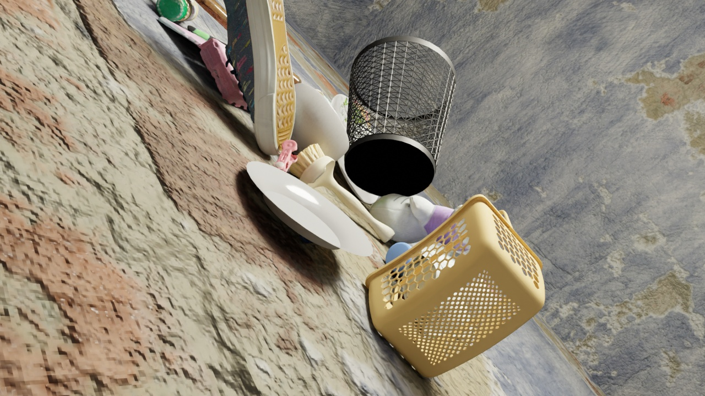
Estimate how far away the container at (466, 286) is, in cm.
60.0
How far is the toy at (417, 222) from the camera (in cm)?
90.5
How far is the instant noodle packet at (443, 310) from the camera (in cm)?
80.6
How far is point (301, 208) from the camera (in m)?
0.57
